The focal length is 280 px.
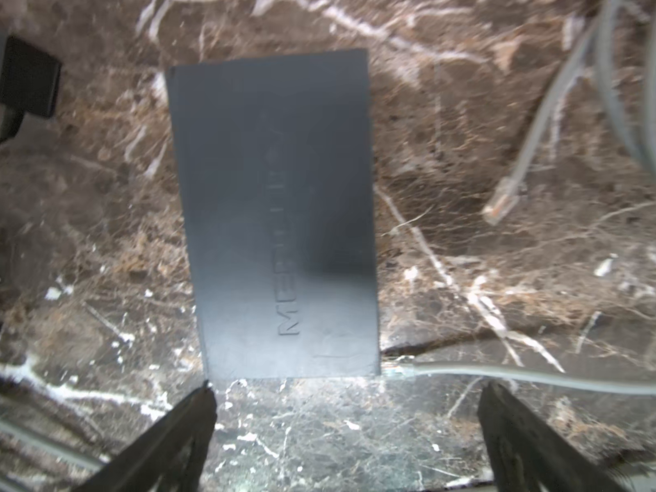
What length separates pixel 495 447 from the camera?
0.273 ft

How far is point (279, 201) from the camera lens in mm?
144

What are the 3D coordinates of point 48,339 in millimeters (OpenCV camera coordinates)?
(-191, 60, 205)

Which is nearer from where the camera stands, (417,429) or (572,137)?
(572,137)

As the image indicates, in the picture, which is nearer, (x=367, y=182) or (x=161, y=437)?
(x=161, y=437)

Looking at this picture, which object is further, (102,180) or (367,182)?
(102,180)

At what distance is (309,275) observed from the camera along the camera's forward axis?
0.149m

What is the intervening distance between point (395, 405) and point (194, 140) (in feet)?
0.619

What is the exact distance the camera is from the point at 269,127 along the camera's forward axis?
0.140m

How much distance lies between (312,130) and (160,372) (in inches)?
7.15

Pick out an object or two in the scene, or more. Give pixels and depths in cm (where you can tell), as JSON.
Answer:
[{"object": "black switch", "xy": [274, 212], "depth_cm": 14.5}, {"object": "grey cable", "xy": [551, 376]}]

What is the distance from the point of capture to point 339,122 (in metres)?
0.136

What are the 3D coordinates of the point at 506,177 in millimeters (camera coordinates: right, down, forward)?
(95, -34, 139)

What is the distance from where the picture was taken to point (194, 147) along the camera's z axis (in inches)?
5.75

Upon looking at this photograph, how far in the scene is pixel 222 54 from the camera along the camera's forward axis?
163mm

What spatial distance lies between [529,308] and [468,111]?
0.116 meters

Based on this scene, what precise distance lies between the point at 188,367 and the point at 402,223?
168 millimetres

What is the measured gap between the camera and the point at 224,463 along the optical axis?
0.202 m
